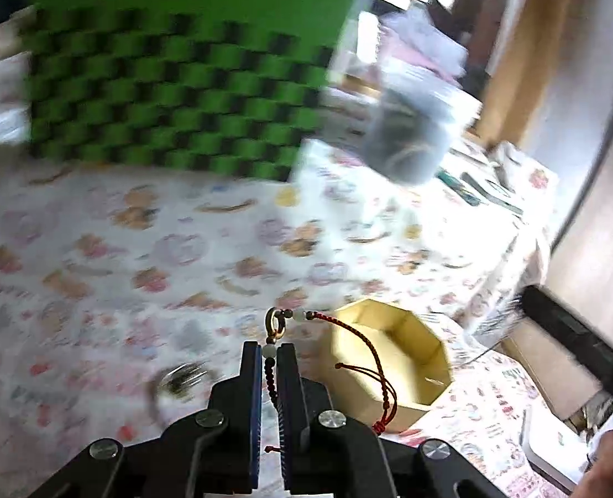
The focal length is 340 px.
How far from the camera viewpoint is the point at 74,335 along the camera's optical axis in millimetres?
211

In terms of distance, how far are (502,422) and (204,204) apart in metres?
0.376

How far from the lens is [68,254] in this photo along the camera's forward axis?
0.214 meters

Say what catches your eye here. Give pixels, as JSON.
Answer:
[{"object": "red cord bracelet", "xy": [379, 375]}]

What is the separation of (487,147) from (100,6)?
0.532m

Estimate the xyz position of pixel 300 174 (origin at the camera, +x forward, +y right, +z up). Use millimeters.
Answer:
(242, -4, 54)

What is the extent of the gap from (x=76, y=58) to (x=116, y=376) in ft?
0.682

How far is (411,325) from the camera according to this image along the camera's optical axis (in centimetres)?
33.1

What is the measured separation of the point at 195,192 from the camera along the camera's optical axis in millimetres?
222

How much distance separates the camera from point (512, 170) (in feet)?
1.410

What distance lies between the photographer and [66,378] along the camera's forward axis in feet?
0.594

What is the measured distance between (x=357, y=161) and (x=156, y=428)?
0.264 m

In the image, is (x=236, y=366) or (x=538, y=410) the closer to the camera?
(x=236, y=366)

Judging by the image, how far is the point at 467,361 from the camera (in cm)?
36.0

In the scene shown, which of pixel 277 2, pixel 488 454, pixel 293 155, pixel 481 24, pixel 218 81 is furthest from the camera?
pixel 481 24

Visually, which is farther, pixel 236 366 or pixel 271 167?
pixel 236 366

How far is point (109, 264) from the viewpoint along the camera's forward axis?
234 mm

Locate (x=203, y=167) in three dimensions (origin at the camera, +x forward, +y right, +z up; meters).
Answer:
(0.192, -0.060, 0.049)
